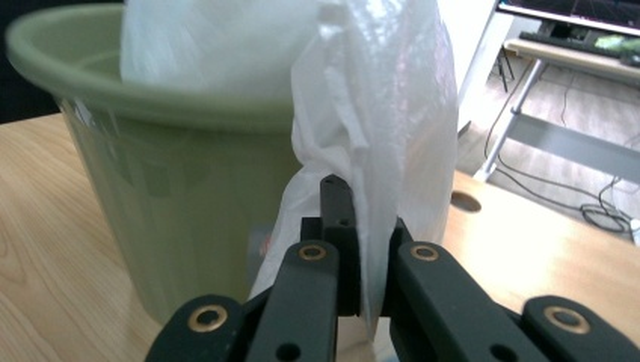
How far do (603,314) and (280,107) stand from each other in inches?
15.62

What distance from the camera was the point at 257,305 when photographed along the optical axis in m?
0.063

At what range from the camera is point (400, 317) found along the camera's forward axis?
7.2 centimetres

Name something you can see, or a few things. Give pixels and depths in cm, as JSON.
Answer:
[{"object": "bin", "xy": [151, 166], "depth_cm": 14.7}, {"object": "hanging bag", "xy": [378, 151], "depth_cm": 8.0}]

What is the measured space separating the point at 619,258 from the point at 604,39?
4.676 feet

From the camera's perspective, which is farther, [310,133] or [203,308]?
[310,133]

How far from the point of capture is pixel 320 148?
0.096 metres

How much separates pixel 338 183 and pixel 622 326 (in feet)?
1.275

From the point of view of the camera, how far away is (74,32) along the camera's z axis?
20.2cm

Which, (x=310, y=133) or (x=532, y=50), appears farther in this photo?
(x=532, y=50)

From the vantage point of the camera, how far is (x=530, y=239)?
411mm

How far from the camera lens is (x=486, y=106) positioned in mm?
2941

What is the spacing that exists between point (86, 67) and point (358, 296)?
230 millimetres

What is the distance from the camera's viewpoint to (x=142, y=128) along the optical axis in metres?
0.134

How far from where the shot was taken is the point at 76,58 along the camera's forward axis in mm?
203

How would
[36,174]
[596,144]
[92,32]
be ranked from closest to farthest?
[92,32], [36,174], [596,144]

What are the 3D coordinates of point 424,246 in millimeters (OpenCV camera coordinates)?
(24, 15, 73)

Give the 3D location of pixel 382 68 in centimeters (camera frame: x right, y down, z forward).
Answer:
(1.6, -2.8, 8.1)
